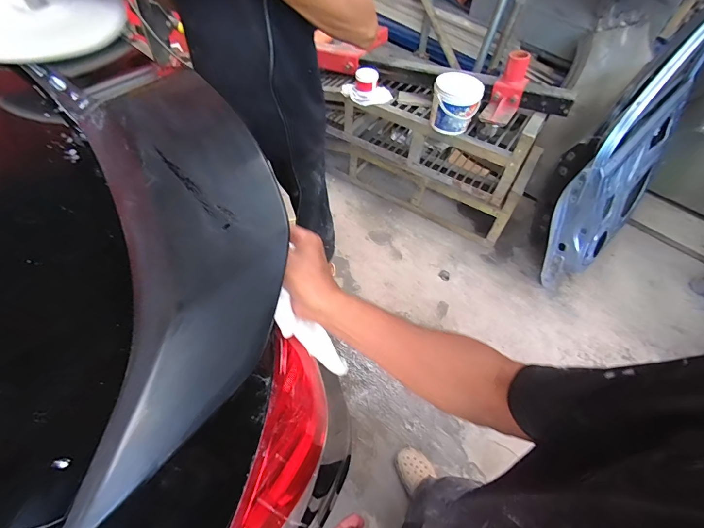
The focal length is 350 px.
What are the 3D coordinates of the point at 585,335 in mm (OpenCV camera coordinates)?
(1038, 316, 1536)

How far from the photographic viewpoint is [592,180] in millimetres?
1282

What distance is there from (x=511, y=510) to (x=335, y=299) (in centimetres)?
24.8

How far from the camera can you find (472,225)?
1859mm

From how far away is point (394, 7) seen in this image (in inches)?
86.01

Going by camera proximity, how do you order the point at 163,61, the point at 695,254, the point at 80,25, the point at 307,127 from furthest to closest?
the point at 163,61 > the point at 695,254 > the point at 307,127 > the point at 80,25

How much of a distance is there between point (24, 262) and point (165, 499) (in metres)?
0.400

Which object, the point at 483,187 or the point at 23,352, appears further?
the point at 483,187

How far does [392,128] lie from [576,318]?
4.586 ft

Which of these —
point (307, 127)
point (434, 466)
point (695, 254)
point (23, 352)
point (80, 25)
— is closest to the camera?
point (23, 352)

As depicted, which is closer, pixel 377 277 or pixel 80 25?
pixel 80 25

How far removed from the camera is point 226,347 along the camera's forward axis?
333mm

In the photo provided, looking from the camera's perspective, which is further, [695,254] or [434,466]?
[695,254]

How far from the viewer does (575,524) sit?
229 millimetres

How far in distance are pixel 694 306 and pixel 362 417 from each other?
165.1 cm

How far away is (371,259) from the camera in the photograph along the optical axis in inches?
69.24

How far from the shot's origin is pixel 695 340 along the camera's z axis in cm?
152.6

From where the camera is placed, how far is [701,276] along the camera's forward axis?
1702 millimetres

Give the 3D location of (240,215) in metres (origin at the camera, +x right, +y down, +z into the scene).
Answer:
(-0.118, -0.052, 0.365)

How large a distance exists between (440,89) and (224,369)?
4.612ft

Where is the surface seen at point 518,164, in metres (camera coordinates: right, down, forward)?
(0.698, -0.417, 1.446)

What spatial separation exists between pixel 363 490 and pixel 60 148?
125.5 cm

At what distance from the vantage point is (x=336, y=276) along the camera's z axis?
1669 mm
